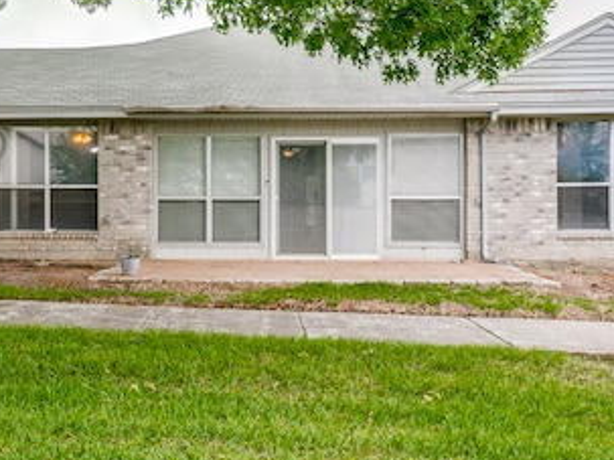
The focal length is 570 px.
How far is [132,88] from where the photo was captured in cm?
1081

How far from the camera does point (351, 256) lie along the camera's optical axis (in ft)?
35.7

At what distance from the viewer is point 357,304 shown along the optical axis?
737 cm

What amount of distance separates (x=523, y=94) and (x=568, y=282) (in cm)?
379

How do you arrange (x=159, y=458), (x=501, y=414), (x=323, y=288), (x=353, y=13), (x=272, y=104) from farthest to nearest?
(x=272, y=104)
(x=323, y=288)
(x=353, y=13)
(x=501, y=414)
(x=159, y=458)

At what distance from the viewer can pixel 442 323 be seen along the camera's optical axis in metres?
6.72

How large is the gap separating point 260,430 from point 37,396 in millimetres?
1607

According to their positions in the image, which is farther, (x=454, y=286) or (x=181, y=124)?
(x=181, y=124)

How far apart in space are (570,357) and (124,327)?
4.28 metres

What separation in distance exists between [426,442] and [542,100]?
8.96m

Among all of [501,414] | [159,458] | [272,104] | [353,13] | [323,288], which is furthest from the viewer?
[272,104]

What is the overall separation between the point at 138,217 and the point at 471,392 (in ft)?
24.3

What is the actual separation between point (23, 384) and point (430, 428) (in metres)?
2.84

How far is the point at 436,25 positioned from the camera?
6219mm

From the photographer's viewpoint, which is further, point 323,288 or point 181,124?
point 181,124

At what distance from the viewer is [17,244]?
33.2 feet

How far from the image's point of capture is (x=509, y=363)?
17.4 feet

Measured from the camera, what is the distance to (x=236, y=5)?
17.7ft

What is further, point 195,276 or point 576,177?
point 576,177

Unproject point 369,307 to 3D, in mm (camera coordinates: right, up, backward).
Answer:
(733, -951, -7315)

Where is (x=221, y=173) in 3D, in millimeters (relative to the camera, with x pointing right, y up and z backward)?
(-1649, 1077, -10615)

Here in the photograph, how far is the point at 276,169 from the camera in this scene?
1064 cm

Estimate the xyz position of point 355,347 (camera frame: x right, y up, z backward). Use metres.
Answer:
(0.41, -1.08, -5.42)
